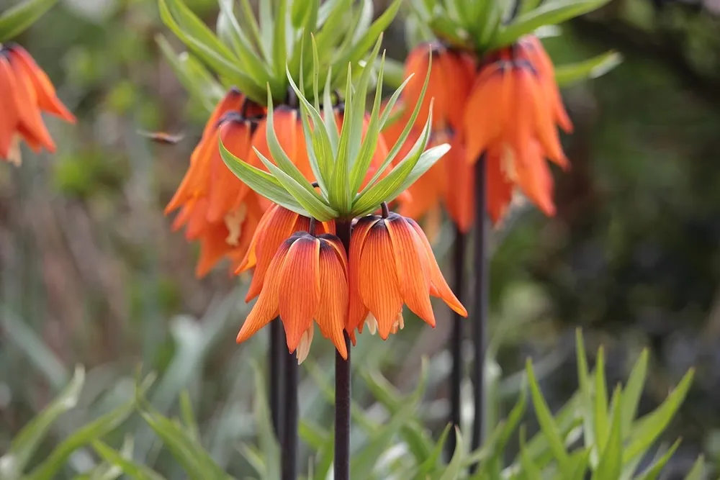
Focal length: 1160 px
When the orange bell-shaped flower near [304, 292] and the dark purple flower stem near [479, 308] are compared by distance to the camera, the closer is the orange bell-shaped flower.
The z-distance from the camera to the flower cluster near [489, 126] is 65.1 centimetres.
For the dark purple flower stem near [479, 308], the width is 0.8 centimetres.
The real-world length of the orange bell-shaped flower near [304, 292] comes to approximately 5.1 centimetres.
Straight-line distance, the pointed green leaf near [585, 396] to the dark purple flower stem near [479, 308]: 8.2 centimetres.
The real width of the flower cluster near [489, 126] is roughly 10.5 centimetres.
